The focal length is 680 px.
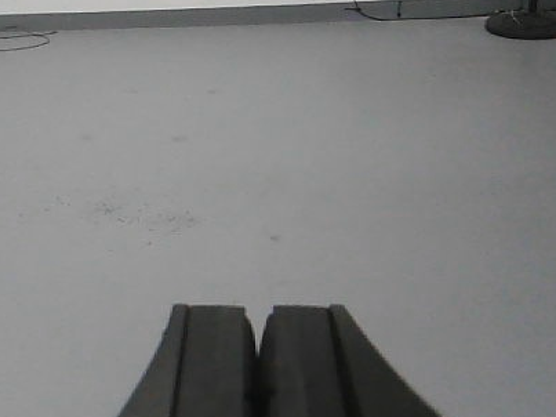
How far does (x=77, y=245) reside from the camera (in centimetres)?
180.6

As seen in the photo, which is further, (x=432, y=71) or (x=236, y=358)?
(x=432, y=71)

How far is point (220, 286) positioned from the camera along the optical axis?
5.268 ft

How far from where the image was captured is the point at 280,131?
7.634ft

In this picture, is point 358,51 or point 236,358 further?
point 358,51

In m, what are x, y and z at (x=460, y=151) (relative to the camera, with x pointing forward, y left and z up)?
(2.110, -0.557, 0.177)

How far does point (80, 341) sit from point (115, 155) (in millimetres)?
924

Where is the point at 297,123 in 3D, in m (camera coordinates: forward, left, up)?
(2.372, -0.067, 0.297)

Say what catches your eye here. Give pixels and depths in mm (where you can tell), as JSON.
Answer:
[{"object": "loose cable", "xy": [4, 35]}, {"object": "grey baseboard", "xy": [164, 17], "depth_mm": 3558}]

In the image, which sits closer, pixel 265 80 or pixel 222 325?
pixel 222 325

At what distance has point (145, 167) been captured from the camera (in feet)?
7.109

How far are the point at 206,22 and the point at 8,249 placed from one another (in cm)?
207.0

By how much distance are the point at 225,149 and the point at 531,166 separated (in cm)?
93.9

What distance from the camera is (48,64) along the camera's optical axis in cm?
316.2

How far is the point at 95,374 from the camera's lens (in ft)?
4.538

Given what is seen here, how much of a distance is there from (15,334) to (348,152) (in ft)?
3.686

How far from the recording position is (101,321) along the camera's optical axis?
1526 millimetres

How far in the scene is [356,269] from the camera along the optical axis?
1.626 metres
